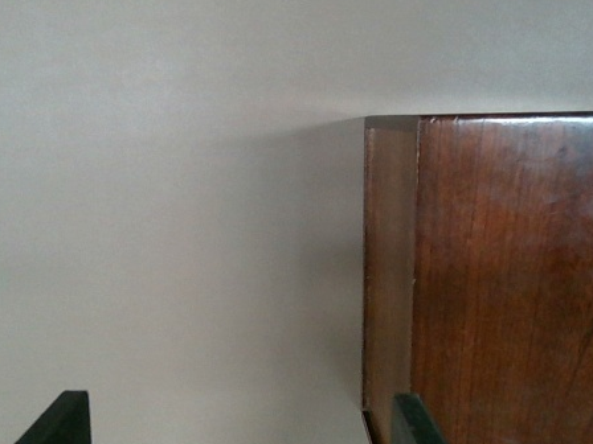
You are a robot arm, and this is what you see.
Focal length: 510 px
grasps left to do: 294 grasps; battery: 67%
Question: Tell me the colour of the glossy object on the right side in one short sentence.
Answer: The glossy object is reddish brown.

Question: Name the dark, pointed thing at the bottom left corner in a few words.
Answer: a gripper finger

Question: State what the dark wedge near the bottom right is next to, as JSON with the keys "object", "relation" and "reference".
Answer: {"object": "dark wedge", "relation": "next to", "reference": "wooden block"}

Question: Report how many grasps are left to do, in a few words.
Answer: 294 grasps

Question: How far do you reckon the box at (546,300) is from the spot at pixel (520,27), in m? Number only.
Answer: 0.314

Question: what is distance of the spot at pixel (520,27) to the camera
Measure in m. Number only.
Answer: 0.539

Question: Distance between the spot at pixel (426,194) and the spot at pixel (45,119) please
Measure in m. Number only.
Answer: 0.414

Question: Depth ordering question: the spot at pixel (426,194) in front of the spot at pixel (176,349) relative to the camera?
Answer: yes

